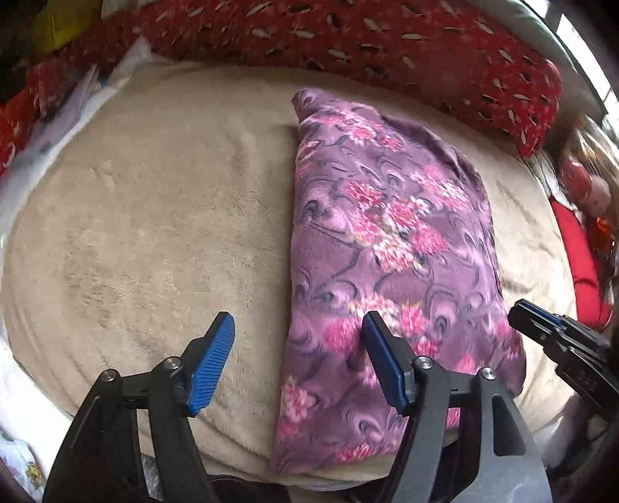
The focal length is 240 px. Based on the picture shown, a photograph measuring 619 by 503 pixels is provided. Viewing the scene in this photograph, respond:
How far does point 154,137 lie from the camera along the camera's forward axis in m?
0.197

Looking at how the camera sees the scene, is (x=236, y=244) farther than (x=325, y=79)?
No

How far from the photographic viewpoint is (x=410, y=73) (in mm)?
308

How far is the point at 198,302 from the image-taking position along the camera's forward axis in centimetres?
13.4

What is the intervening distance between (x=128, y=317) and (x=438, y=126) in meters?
0.452

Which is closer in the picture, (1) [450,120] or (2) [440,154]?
(2) [440,154]

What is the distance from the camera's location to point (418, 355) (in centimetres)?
10.9

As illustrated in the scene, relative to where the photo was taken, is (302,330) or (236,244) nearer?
(302,330)

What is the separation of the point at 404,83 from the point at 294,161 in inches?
13.19

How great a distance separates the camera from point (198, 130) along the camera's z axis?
208 millimetres

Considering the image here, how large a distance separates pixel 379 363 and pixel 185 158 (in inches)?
8.43

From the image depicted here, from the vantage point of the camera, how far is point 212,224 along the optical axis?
0.160 metres

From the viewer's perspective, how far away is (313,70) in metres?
0.333

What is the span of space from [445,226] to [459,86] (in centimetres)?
39.7

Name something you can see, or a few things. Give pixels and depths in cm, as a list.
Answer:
- blanket [155,217]: 15.6 cm
- garment [391,248]: 12.6 cm

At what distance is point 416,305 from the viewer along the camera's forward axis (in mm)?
117

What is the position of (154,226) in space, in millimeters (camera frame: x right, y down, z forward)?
(-108, -20, 152)

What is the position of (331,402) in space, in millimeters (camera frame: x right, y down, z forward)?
(15, 70, 97)
